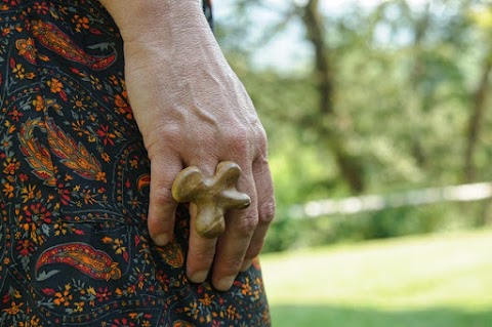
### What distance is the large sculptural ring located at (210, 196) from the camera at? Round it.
0.85 metres or so.

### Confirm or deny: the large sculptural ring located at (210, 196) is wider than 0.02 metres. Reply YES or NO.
YES

